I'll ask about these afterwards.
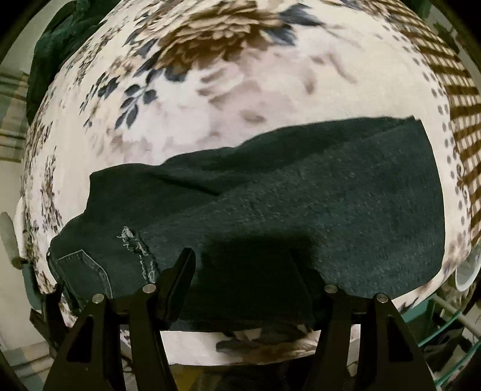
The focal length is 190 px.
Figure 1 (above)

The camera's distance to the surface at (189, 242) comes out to 156 millimetres.
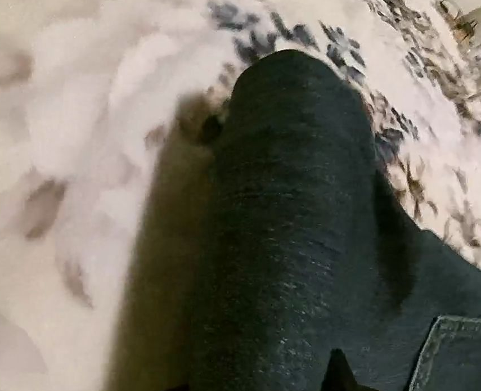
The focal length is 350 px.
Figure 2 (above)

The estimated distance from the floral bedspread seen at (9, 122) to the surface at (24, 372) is 76 millimetres.
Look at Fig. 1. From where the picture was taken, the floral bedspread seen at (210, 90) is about 152 millimetres away.
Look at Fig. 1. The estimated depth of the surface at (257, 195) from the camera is 138 millimetres.
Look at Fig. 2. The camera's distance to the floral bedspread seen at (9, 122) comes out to 92 millimetres.
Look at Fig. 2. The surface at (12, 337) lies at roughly 73 millimetres from the camera.
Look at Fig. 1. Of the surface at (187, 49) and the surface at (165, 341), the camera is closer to the surface at (187, 49).
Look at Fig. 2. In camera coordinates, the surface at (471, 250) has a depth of 271 millimetres.
